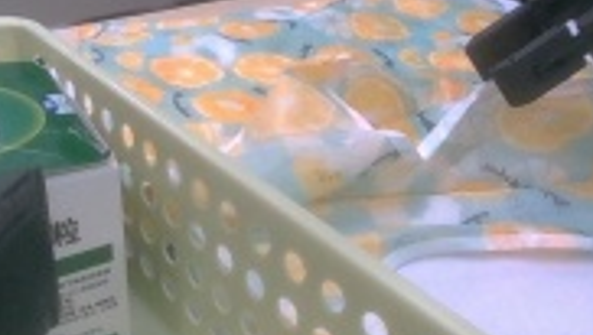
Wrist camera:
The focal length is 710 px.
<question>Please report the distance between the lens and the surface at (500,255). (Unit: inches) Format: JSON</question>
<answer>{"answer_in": 12.3}</answer>
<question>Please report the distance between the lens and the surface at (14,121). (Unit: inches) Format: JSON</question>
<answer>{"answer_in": 9.0}</answer>
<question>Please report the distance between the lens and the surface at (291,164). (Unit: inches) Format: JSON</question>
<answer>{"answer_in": 13.6}</answer>
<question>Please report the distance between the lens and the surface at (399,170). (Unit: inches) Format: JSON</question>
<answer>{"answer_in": 14.0}</answer>
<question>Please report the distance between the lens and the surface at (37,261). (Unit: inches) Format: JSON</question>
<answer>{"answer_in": 3.5}</answer>
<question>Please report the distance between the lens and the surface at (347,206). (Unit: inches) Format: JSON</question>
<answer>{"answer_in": 13.1}</answer>
